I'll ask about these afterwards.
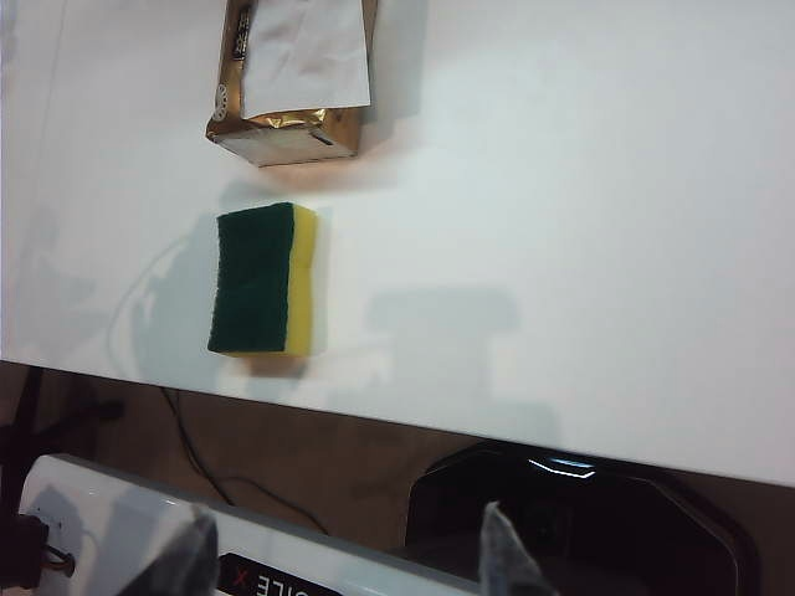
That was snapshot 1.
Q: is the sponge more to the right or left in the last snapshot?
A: left
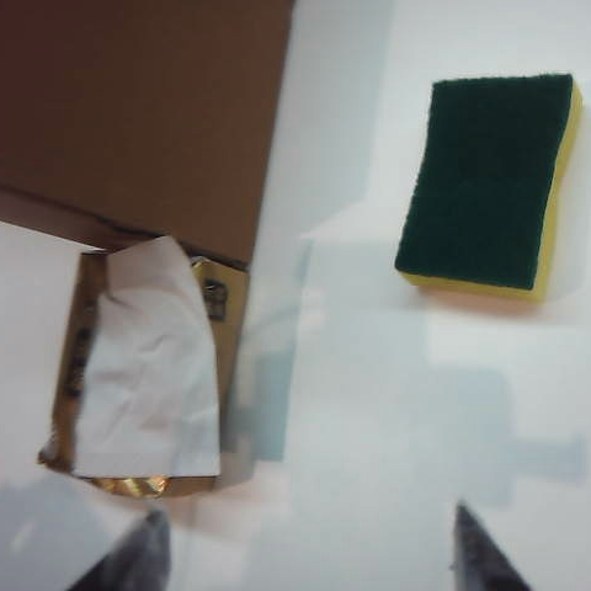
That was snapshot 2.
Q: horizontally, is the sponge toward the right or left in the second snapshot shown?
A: right
